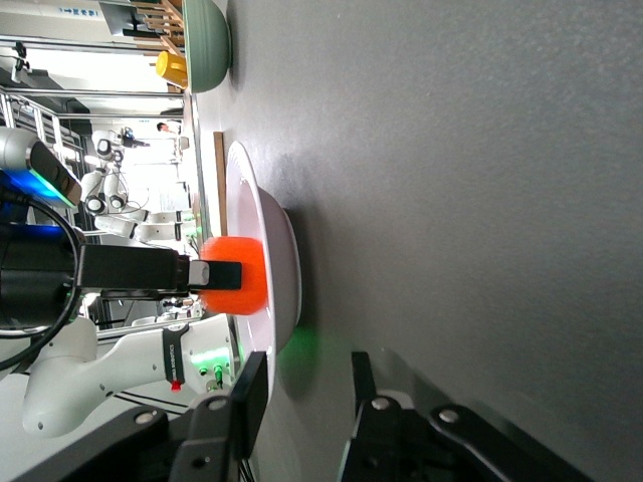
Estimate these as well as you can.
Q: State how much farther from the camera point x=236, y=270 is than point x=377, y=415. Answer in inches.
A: 7.1 in
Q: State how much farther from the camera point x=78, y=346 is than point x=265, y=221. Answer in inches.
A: 20.3 in
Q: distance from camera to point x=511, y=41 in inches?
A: 3.7 in
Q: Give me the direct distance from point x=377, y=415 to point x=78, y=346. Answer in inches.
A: 32.5 in
